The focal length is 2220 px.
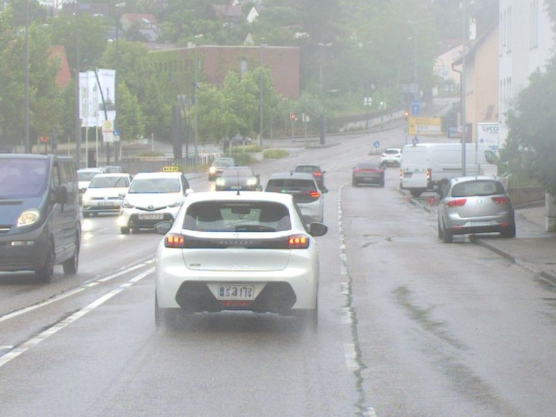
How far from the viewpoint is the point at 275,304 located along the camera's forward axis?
21.8m

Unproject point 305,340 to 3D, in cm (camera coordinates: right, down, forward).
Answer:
(27, 129, 2169)

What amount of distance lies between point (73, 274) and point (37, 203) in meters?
1.21

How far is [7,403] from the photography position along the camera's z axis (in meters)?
15.9

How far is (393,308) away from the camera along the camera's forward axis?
28.3 metres

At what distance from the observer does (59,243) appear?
1290 inches

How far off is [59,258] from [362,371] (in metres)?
14.6

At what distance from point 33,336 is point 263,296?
95.3 inches

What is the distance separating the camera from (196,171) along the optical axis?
6149 cm

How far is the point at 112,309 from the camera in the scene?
27148mm

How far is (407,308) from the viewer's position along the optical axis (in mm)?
28304

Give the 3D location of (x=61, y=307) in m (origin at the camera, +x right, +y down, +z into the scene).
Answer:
(-2.67, 1.21, 27.25)

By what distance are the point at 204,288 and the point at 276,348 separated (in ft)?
3.03

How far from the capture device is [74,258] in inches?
1301

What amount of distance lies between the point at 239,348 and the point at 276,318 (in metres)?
0.67

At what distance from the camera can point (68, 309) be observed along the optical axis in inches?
1071

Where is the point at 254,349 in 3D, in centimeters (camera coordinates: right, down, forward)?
(-23, 136, 2153)
